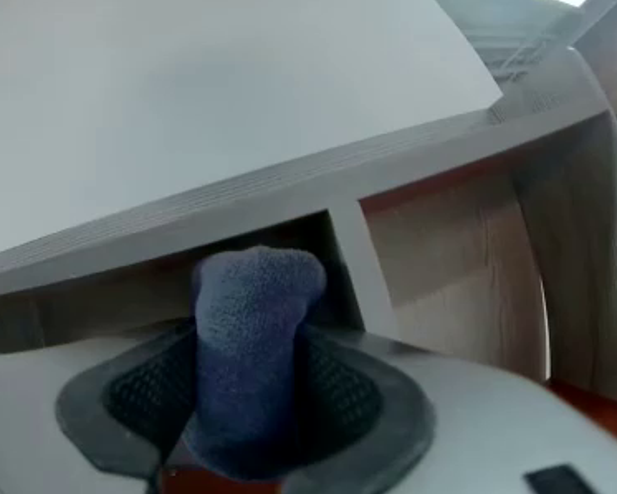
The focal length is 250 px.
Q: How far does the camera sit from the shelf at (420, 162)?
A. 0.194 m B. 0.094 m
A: B
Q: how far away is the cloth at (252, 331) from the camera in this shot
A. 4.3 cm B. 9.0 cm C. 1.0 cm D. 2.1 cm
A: B
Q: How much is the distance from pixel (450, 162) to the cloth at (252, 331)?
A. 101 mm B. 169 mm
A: A
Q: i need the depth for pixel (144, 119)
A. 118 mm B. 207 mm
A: B
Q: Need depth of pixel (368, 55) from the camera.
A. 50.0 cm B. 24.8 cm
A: B
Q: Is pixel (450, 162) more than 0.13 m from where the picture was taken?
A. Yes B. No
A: B
